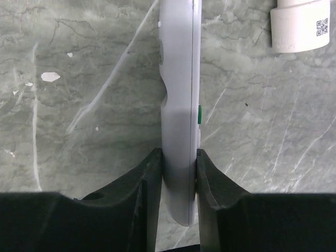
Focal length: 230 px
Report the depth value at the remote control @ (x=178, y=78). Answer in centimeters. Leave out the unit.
11.2
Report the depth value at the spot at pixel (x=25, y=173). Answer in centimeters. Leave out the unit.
13.6
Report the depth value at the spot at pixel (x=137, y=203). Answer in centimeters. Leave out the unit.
7.6
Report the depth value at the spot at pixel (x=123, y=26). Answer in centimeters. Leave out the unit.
12.9
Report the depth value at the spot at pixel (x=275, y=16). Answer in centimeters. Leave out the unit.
15.3
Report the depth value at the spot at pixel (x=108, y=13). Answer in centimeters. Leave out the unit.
12.4
